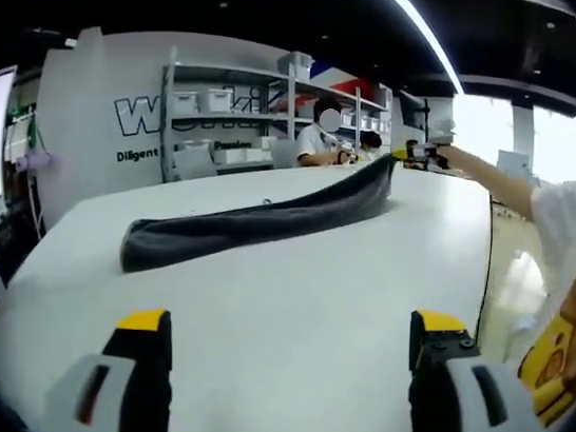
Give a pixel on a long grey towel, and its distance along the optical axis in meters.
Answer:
(254, 220), 0.387 meters

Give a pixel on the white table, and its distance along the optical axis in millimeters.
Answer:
(286,317), 212 millimeters

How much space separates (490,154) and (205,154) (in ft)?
22.085

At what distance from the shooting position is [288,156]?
2.103 meters

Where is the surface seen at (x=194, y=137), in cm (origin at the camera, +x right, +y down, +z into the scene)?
(-119.5, -98.4, 253.8)

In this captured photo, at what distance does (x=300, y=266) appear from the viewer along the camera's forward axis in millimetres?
310

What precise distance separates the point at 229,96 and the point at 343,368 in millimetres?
2426

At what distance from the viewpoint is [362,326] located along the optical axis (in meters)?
0.193

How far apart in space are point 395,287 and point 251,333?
0.593 feet

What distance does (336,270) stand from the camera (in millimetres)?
296

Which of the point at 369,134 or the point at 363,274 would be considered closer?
the point at 363,274

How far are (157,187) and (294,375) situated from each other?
3.393 feet

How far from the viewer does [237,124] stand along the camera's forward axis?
2.912m

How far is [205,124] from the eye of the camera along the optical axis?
2.588 m

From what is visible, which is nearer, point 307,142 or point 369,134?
point 307,142

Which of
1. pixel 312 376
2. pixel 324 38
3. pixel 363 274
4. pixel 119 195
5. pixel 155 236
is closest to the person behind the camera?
pixel 312 376

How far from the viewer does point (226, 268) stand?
0.303 meters

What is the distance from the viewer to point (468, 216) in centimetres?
49.7

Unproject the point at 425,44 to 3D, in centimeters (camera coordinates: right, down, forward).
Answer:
(252.5, -326.3, 266.0)
